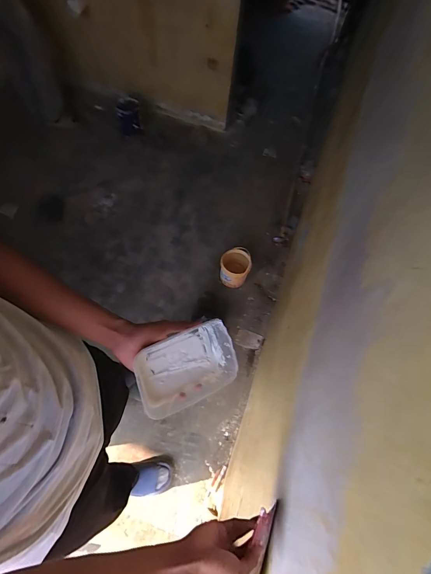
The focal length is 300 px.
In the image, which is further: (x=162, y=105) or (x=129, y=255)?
(x=162, y=105)

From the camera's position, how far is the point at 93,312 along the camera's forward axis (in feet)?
1.548

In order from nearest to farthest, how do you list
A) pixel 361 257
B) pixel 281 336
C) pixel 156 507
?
pixel 361 257, pixel 281 336, pixel 156 507

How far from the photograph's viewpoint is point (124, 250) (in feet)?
5.334

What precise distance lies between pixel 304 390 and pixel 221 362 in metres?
0.204

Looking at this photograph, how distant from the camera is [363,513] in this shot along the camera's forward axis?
0.971 ft

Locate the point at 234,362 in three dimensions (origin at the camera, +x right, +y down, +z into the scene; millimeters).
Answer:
(34, 132, 534)

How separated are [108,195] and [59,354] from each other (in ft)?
4.998

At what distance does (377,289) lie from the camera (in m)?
0.452

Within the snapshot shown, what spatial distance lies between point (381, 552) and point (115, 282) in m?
1.442

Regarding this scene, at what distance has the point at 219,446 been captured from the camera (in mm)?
1254

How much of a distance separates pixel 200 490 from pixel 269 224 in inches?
55.53

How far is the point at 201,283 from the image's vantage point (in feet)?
5.187

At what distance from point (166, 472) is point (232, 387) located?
43.6cm

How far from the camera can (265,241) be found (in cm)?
177.5

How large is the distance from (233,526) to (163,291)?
1.155 metres

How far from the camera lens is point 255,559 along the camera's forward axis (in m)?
0.450

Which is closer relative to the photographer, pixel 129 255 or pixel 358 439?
pixel 358 439

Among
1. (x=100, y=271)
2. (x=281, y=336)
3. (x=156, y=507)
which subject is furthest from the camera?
(x=100, y=271)

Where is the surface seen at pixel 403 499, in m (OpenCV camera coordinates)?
(0.156, 0.176, 0.252)

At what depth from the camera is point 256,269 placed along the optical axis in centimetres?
166.9

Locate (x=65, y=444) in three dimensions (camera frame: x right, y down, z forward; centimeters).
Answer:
(-18.5, 19.4, 37.4)

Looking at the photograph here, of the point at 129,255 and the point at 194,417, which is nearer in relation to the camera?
the point at 194,417
